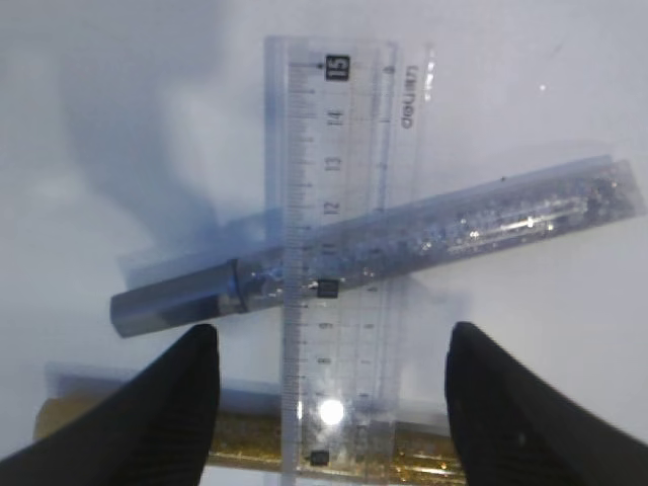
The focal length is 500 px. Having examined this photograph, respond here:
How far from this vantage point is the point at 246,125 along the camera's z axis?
0.387 feet

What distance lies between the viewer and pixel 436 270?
13.2cm

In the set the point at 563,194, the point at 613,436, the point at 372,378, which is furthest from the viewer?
the point at 372,378

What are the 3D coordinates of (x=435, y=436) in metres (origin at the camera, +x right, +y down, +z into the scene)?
(0.032, 0.061, 0.145)

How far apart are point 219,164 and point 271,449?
0.079 m

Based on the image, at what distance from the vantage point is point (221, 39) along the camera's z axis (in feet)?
0.366

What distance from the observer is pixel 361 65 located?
10.9 centimetres

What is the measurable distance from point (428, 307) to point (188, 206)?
0.226 ft

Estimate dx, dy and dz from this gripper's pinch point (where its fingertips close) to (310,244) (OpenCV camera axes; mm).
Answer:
(-6, -27, 0)

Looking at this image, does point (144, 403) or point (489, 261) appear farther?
point (489, 261)

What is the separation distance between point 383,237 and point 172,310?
2.16 inches

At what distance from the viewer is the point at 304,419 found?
0.139 m

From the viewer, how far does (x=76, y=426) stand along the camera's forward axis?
0.075m

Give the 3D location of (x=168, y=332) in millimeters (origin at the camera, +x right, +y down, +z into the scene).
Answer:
(-43, 29, 137)

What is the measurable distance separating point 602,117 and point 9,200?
144 millimetres

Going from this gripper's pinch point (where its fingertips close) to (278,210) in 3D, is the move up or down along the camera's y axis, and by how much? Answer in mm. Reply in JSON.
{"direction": "up", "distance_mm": 36}

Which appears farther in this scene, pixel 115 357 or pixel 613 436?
pixel 115 357

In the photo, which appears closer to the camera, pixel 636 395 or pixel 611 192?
pixel 611 192

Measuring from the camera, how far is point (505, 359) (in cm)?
9.9

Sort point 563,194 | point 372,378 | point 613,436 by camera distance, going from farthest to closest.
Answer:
point 372,378 → point 563,194 → point 613,436

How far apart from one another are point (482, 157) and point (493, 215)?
0.015 m

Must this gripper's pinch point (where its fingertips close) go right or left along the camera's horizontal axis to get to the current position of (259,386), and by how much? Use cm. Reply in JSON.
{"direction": "left", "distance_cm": 2.1}

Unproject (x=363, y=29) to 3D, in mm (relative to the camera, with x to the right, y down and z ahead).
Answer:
(9, -43, 110)

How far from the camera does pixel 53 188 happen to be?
12.2 centimetres

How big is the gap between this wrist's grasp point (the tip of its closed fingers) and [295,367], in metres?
0.020

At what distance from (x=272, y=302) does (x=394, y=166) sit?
0.148 feet

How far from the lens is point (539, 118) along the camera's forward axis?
0.119 metres
